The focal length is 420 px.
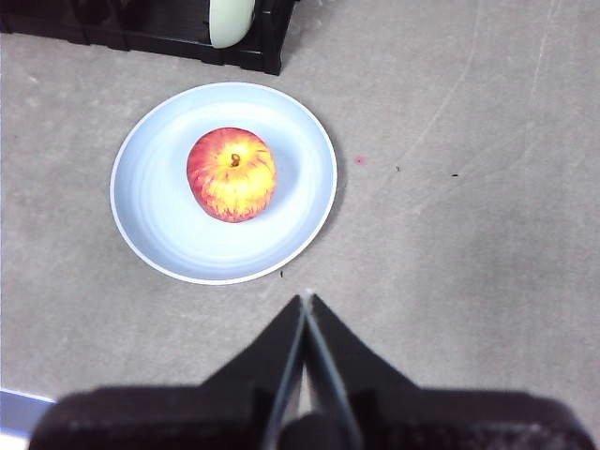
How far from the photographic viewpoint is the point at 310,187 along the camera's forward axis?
1.291ft

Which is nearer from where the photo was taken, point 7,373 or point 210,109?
point 7,373

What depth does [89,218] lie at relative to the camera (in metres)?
0.39

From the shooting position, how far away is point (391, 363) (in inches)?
13.22

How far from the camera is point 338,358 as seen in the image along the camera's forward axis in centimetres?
9.0

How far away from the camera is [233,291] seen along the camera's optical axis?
360mm

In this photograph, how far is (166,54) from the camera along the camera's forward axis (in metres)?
0.45

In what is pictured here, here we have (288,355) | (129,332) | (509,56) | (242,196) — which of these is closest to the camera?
(288,355)

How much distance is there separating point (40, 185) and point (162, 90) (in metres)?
0.15

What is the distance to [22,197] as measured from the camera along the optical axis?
1.292 ft

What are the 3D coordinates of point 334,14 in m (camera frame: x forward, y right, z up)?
(0.469, 0.030, 0.231)

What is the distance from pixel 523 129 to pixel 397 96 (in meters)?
0.12

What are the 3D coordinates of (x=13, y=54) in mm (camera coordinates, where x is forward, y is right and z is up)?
(456, -318, 183)

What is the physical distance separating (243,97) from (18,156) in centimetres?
22.5

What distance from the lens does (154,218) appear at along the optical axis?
1.247 ft

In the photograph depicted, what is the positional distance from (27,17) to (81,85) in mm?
95

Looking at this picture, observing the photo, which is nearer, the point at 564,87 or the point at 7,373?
the point at 7,373

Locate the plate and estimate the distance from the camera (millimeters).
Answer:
(223, 183), 321 millimeters
